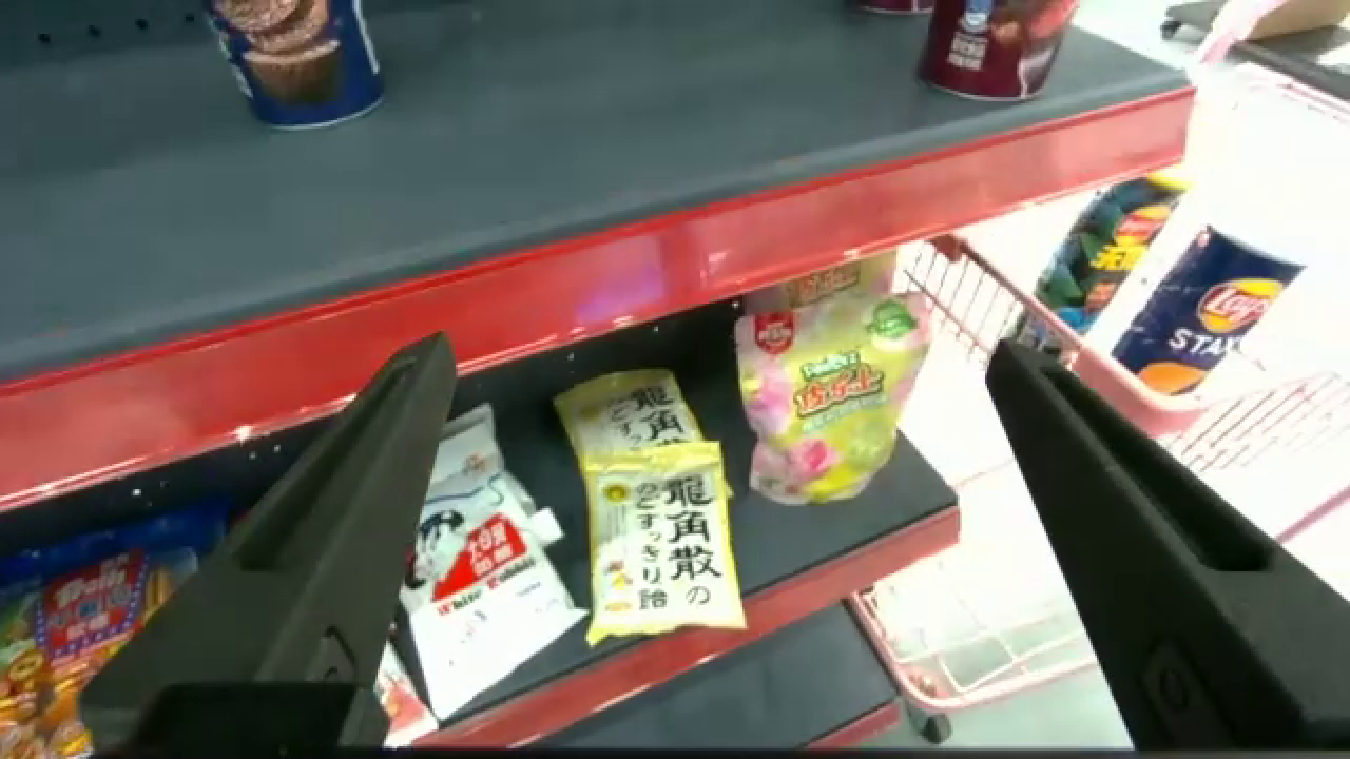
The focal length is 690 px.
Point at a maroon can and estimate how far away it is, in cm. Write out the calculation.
Position in the image: (992, 51)
Edge pixels: (924, 50), (1057, 50)
Apparent size = 1057 − 924 = 133 px
Actual size ≈ 6.1 cm
Depth = focal length × actual size / apparent size = 690 × 6.1 / 133 = 31.6 cm
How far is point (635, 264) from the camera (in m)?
0.279
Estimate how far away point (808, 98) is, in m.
0.342
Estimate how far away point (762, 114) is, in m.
0.330
